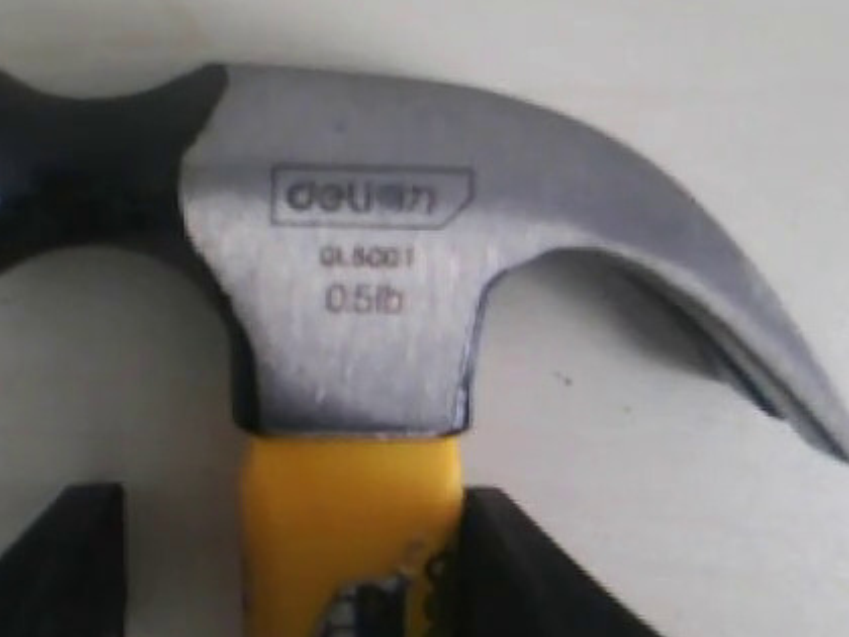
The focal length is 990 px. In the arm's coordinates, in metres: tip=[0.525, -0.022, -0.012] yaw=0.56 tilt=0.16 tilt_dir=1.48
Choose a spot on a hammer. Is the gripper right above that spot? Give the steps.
Hammer: pixel (342, 255)
Where the gripper would land: (293, 558)
Error right in the image: about 0.004 m
Error up in the image: about 0.040 m
Image right, in the arm's axes = (cos(yaw), sin(yaw)) = (cos(0.56), sin(0.56)) = (0.847, 0.531)
Image up, in the arm's axes = (-sin(yaw), cos(yaw)) = (-0.531, 0.847)
Move = error right * image right + error up * image up = 0.004 * (0.847, 0.531) + 0.040 * (-0.531, 0.847) = (-0.018, 0.036) m
New position = tip + move = (0.525, -0.022) + (-0.018, 0.036) = (0.507, 0.014) m
Length of the move = sqrt((-0.018)^2 + 0.036^2) = 0.040 m
Lined up (within 0.02 m)? 0.040 >= 0.02, so no
